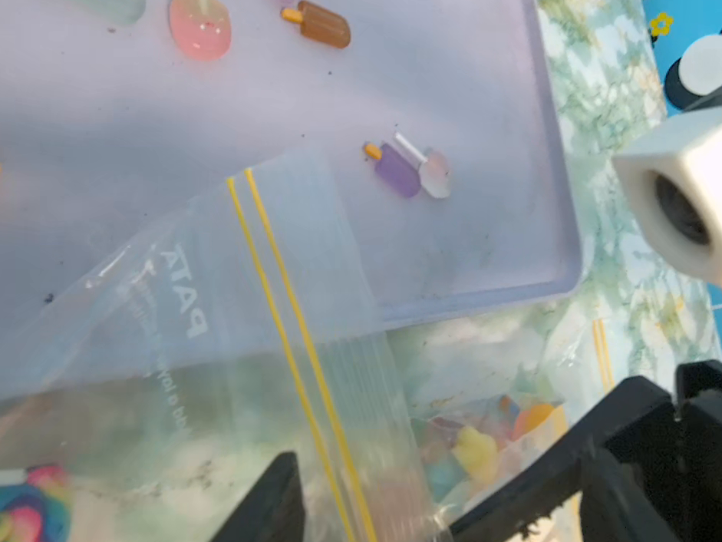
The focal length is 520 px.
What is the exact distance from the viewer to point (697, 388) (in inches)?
5.95

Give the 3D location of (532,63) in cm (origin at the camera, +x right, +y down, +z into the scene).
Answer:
(13.2, -14.9, 36.3)

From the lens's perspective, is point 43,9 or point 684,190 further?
point 43,9

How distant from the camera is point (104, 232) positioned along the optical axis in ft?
0.543

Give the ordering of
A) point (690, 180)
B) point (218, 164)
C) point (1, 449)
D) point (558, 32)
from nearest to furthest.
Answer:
1. point (690, 180)
2. point (1, 449)
3. point (218, 164)
4. point (558, 32)

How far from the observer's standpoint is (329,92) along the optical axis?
22.7 centimetres

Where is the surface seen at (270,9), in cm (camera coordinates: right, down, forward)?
(-3.7, -10.4, 21.2)

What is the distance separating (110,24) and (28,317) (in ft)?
0.288

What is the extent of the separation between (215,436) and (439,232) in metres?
0.136

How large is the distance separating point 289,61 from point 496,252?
155 mm

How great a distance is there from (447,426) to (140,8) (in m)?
0.185

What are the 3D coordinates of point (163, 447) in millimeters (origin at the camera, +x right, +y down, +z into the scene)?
(-57, 48, 176)

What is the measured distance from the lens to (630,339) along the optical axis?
1.337 ft

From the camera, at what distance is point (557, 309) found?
0.337m

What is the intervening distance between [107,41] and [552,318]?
0.281 m

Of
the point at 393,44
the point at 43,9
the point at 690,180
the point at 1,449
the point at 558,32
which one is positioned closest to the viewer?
the point at 690,180

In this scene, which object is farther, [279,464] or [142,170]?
[142,170]

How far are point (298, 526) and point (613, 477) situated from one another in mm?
59

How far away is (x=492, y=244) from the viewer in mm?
294

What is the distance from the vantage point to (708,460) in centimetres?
13.1

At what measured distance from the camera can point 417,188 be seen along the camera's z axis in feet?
0.840

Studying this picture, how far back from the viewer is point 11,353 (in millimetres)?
147

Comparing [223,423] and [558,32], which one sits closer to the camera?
[223,423]
